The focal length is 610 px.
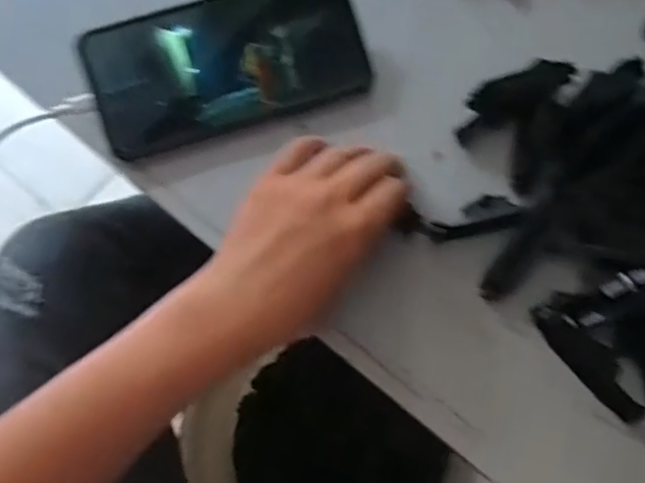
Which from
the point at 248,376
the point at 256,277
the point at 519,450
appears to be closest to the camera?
the point at 256,277

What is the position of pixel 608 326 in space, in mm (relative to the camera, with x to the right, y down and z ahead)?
(166, 50, 348)

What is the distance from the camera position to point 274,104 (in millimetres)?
388

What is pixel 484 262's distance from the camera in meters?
0.361

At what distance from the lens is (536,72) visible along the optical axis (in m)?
0.376

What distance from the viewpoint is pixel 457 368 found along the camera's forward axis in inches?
14.04

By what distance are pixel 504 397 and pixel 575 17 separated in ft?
0.865

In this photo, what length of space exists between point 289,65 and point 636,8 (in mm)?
246

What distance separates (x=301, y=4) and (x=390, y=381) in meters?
0.238

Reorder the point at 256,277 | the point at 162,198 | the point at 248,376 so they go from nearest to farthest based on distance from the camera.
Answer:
the point at 256,277 < the point at 162,198 < the point at 248,376

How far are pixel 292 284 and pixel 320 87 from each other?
0.481 feet

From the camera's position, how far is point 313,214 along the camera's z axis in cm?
30.5

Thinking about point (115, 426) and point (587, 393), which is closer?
point (115, 426)

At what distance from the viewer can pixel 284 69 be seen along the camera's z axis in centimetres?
38.2

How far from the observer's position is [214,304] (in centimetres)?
30.2

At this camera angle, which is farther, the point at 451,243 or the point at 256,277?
the point at 451,243

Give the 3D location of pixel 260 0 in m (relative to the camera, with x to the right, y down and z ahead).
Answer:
(-0.038, -0.151, 0.381)

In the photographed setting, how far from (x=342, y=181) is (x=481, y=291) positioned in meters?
0.109

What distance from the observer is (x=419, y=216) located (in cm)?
36.0

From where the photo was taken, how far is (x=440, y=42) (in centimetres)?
40.3

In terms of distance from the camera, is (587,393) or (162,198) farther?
(162,198)

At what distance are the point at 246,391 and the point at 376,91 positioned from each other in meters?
0.554

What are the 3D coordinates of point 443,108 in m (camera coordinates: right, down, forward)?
(0.079, -0.088, 0.396)
